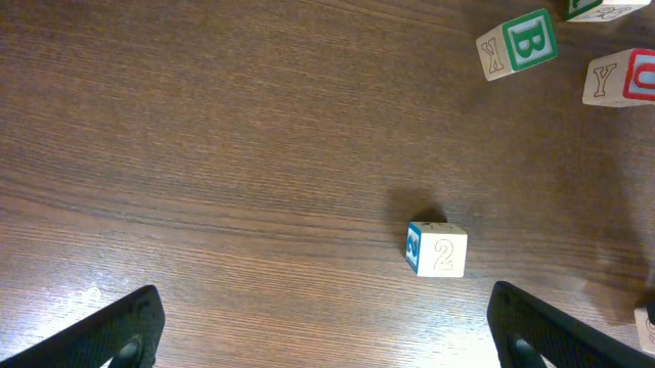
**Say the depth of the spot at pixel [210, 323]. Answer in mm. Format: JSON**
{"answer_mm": 242}

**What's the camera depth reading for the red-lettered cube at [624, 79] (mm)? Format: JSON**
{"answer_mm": 204}

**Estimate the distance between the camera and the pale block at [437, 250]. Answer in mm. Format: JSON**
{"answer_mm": 211}

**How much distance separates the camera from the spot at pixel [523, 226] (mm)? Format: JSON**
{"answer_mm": 244}

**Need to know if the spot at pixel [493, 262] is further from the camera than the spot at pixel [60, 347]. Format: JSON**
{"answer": true}

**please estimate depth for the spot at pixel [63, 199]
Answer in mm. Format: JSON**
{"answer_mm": 226}

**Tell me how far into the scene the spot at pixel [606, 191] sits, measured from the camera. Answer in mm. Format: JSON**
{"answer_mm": 244}

